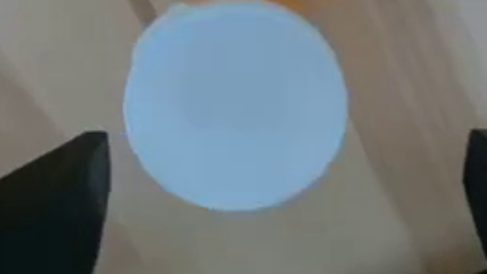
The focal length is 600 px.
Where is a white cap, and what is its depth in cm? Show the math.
Pixel: (236, 109)
Edges: (174, 4), (291, 197)
Span in the image = sqrt((291 - 174)^2 + (197 - 4)^2) = 226 px
Real span: about 4.6 cm
Depth = focal length * real span / span in the image = 600 * 4.6 / 226 = 12.2 cm
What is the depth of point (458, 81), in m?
0.184
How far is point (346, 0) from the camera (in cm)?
17.5
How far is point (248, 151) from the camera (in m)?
0.121
